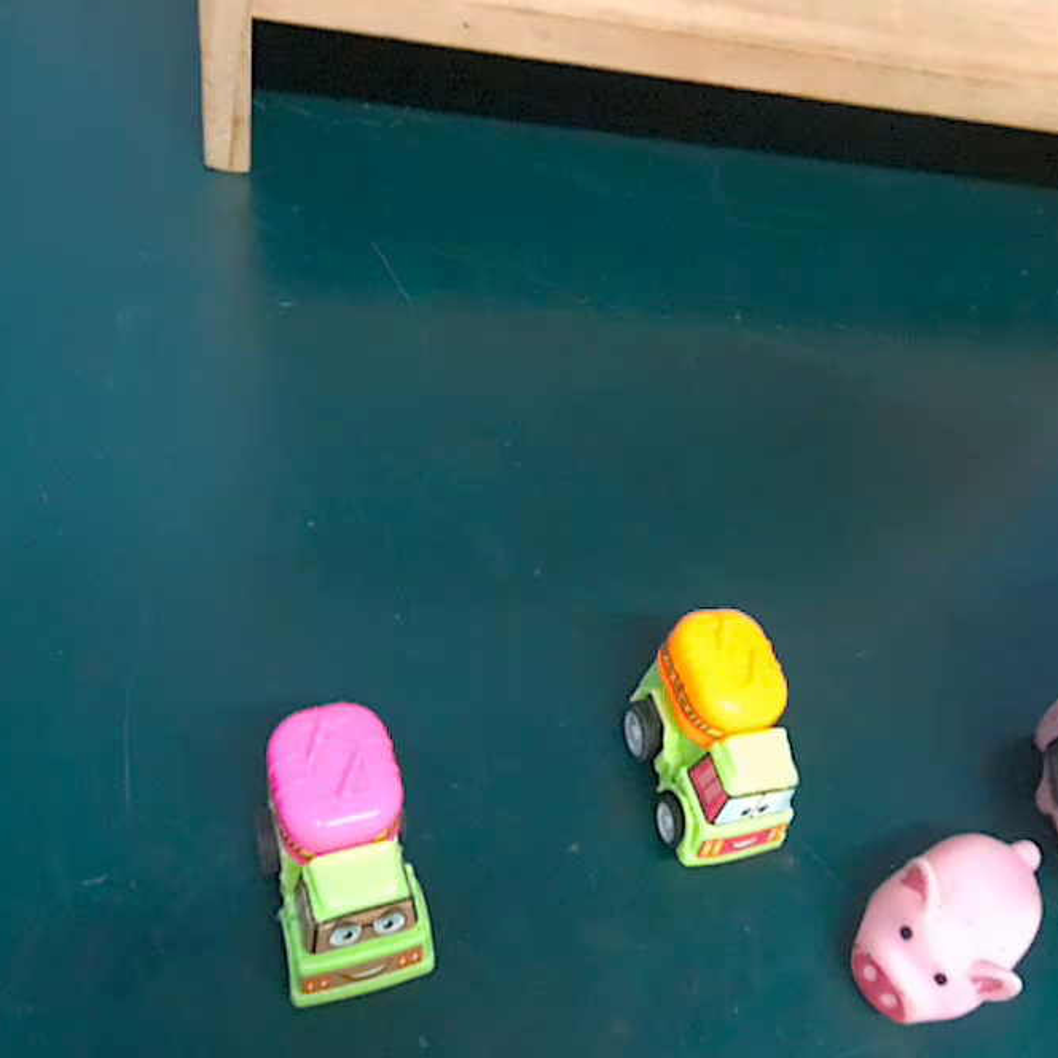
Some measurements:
> What's the minimum gripper opening that fits around the pig seen at (948, 926) (centimeters)? Digits only.
4.0
> Could you estimate how far the pig seen at (948, 926) is from the camera (centimeters)? Digits only.
24.0
